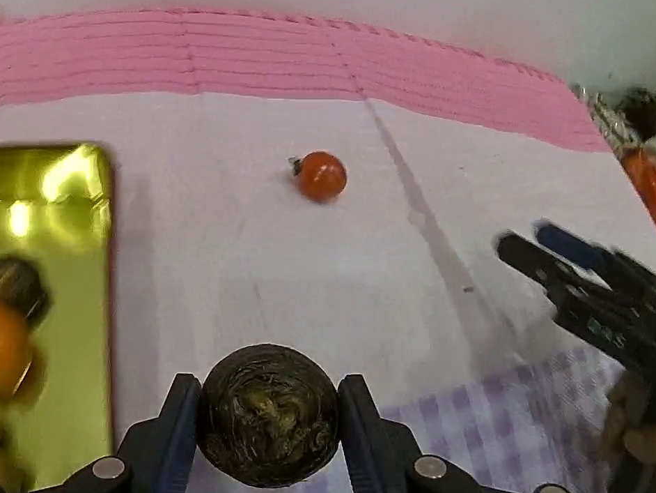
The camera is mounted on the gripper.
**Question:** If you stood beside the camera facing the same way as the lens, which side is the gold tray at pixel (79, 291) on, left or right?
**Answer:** left

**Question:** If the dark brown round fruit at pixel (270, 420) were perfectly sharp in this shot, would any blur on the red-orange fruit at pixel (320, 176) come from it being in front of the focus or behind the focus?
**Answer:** behind the focus

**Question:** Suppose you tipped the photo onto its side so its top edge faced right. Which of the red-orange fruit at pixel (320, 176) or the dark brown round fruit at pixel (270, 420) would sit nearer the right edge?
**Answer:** the red-orange fruit

